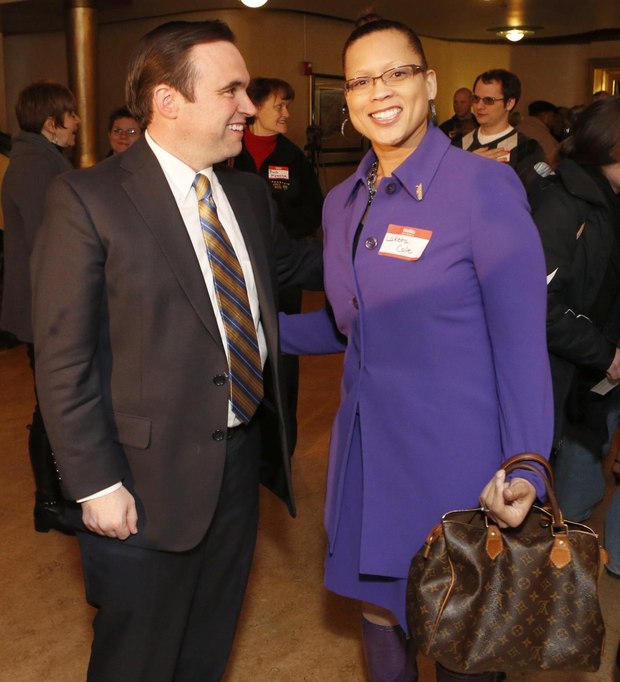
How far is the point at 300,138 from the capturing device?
10219mm

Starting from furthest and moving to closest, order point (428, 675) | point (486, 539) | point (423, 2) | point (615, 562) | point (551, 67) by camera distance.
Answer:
point (551, 67) → point (423, 2) → point (615, 562) → point (428, 675) → point (486, 539)

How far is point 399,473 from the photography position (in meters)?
1.70

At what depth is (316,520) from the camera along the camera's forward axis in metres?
3.48

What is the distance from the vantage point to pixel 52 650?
257 centimetres

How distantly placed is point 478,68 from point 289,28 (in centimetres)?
528

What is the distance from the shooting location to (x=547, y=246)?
2.44 meters

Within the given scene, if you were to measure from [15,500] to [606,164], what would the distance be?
2.97m

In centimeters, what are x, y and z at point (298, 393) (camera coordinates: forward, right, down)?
(530, -8, 36)

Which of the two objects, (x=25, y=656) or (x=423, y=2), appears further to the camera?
(x=423, y=2)

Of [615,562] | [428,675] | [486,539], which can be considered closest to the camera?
[486,539]

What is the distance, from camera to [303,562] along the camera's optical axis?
3.12 metres

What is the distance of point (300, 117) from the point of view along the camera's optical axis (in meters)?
10.1

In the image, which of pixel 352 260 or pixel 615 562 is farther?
pixel 615 562

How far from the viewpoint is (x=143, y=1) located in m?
8.70

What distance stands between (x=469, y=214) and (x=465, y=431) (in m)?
0.45

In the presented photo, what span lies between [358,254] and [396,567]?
0.70 meters

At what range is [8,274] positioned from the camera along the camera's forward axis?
326 cm

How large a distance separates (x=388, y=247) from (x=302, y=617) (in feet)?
5.42

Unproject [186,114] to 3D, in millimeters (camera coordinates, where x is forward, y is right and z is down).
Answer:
(1636, -261, -478)

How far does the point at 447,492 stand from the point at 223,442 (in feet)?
1.63

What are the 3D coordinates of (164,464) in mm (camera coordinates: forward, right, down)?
(1647, -309, 262)

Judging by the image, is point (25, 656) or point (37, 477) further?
point (37, 477)
